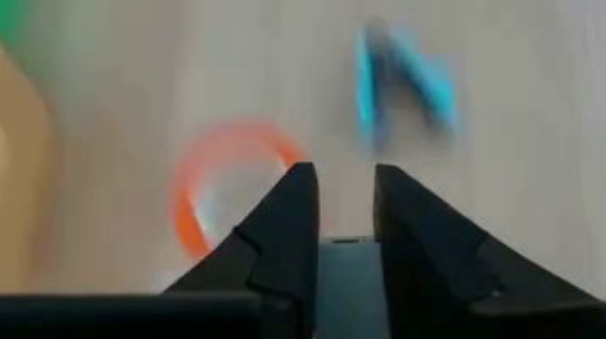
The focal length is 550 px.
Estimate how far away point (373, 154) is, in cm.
25.8
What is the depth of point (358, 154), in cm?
25.8
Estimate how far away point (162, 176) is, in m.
0.26
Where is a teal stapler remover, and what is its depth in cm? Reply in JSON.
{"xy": [372, 88], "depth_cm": 26.5}
